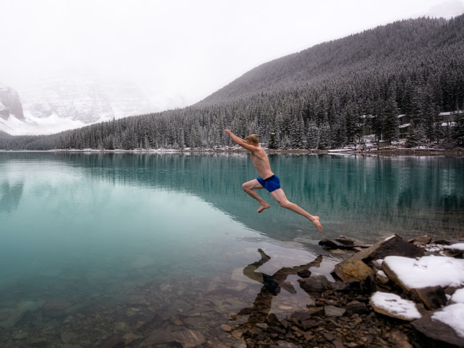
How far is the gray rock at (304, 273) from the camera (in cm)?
725.8
